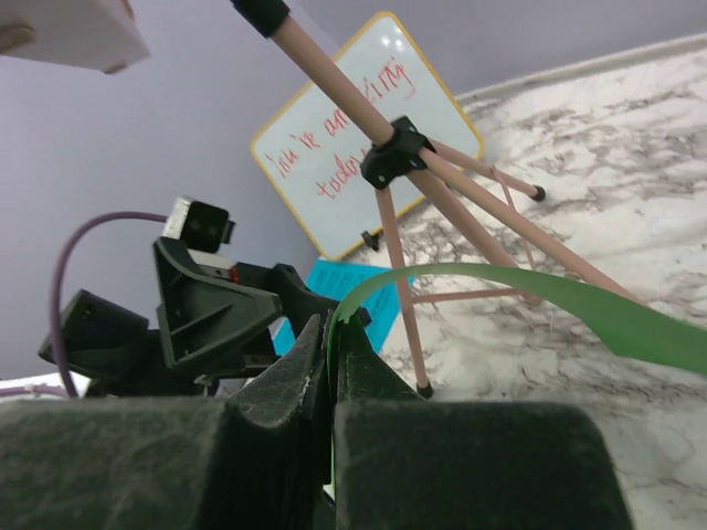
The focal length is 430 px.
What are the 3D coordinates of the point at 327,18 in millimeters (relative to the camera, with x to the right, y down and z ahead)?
(-60, -512, 879)

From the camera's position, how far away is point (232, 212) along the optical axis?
33.43 inches

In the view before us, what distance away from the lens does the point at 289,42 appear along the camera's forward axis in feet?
0.875

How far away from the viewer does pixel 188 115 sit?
0.781 metres

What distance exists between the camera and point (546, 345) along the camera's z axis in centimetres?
47.0

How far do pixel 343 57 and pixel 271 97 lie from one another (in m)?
0.213

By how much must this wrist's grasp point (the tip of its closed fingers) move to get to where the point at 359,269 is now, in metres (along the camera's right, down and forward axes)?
(0.011, -0.016, 0.636)

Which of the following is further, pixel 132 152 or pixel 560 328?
pixel 132 152

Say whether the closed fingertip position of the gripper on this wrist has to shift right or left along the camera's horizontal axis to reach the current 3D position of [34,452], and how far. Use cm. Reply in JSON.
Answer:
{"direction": "left", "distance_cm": 1.8}

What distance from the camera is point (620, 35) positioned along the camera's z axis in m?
0.613

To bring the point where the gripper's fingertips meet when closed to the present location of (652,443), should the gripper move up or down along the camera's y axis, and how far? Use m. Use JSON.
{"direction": "down", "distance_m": 0.128}

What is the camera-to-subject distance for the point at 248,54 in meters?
0.827

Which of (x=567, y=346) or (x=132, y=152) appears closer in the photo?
(x=567, y=346)

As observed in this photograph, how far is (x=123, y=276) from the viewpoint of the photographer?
753mm

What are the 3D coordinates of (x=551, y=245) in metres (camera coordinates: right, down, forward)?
(0.148, -0.017, 0.328)

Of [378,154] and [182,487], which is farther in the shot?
[378,154]

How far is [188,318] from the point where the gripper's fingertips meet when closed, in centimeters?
18.0

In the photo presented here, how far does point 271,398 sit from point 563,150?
0.633 metres

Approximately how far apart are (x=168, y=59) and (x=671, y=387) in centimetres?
85.3

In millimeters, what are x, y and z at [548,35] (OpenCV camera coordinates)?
(300, -364, 670)

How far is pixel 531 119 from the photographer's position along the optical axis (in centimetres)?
68.1

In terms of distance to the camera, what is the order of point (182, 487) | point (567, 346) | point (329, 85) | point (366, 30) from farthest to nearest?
point (366, 30) → point (567, 346) → point (329, 85) → point (182, 487)

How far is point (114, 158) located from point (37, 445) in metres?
0.816

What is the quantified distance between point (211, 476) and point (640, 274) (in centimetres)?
50.8

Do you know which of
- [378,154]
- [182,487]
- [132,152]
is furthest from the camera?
[132,152]

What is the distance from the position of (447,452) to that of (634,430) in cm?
43.3

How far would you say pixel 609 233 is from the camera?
0.487 metres
